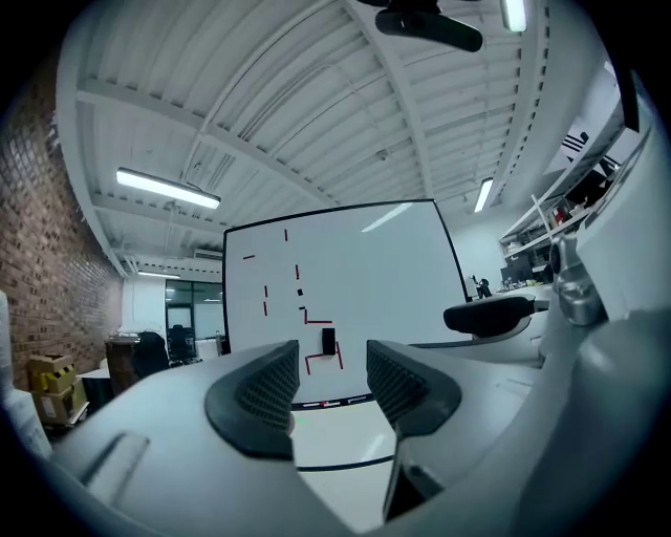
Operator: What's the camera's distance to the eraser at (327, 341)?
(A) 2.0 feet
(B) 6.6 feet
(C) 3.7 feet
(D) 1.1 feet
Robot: (A) 2.0 feet
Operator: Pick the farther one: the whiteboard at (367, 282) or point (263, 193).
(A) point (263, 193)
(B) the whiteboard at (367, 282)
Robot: (A) point (263, 193)
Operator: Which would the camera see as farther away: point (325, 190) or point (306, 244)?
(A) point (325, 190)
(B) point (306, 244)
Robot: (A) point (325, 190)
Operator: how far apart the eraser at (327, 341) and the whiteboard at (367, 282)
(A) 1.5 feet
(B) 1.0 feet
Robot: (B) 1.0 feet
